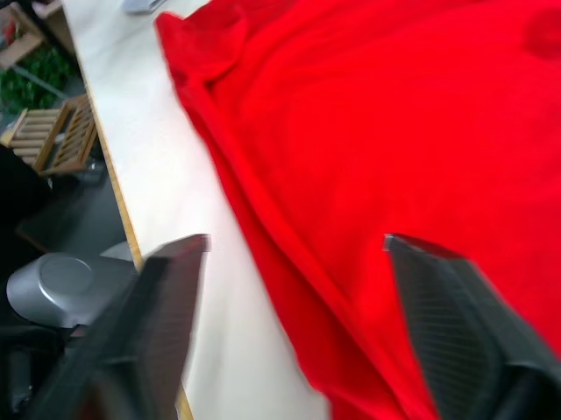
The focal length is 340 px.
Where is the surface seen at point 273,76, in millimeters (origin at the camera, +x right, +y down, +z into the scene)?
(-5, -110, 288)

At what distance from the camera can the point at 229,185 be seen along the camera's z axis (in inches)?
9.13

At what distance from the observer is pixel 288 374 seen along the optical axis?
161 millimetres

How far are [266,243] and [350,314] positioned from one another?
0.06 metres

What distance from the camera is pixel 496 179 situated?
0.18 metres

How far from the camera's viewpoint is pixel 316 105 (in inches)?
10.07

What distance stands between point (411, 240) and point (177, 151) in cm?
21.4

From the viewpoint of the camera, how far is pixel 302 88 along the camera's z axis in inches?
10.66

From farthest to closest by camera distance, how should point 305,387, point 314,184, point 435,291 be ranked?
1. point 314,184
2. point 305,387
3. point 435,291

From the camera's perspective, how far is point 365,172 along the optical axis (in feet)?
0.69

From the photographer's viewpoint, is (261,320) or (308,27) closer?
(261,320)

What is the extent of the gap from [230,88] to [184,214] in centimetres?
12.6

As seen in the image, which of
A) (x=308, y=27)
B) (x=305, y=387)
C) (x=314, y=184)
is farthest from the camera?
(x=308, y=27)

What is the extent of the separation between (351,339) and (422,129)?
13.5 cm

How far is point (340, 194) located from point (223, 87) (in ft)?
0.51

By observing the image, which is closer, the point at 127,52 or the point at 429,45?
the point at 429,45

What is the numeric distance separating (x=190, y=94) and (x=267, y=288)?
0.630 ft

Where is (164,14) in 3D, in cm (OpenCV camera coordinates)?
(-12.5, -21.0, 36.9)

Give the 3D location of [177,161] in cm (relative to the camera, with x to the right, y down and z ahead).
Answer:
(-7.8, -3.5, 26.2)

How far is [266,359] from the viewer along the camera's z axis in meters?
0.17

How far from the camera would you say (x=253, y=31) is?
0.33 meters

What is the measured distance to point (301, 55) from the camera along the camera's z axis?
29.4 centimetres

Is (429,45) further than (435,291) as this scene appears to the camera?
Yes
